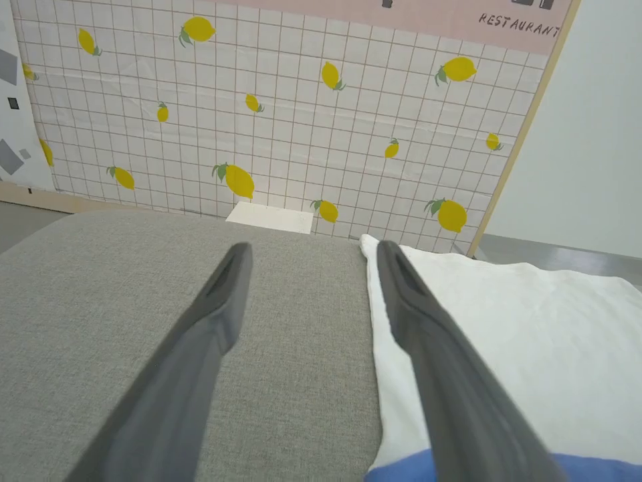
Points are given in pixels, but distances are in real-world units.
### The point at 638,286 from the point at 380,425, distance? Answer in a sentence.
The straight-line distance between the point at 638,286 and the point at 380,425 is 140.0cm.

### What's the distance to the point at 128,105 from the camera position? Tell me briefly.
The depth of the point at 128,105 is 80.7cm.

### For this image, determine the depth of the point at 277,74. Answer in a sentence.
The z-distance from the camera to the point at 277,74 is 75.7cm.

